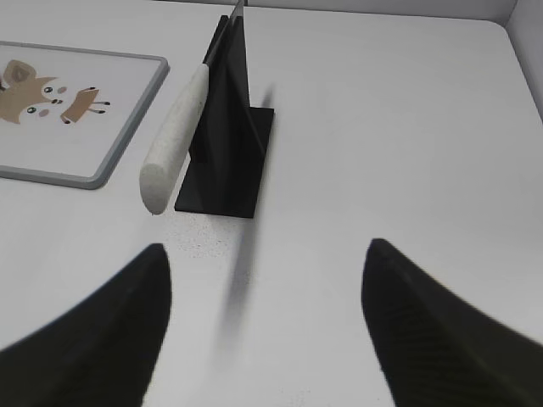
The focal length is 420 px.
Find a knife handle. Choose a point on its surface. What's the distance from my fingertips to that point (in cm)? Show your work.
Where the fingertips would meet: at (268, 275), depth ≈ 12.1 cm
Knife handle: at (161, 169), depth ≈ 24.9 cm
Ahead = object depth - fingertip depth = 24.9 - 12.1 = 12.8 cm
Right of the fingertips ≈ -6.5 cm
Down from the fingertips ≈ -3.7 cm
Distance = √(ahead² + right² + down²) = √(12.8² + (-6.5)² + (-3.7)²) = 14.8 cm
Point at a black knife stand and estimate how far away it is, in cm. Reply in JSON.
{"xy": [229, 147], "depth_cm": 39.7}
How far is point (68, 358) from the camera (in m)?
0.067
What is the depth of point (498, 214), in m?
0.401
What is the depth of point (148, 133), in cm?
48.1
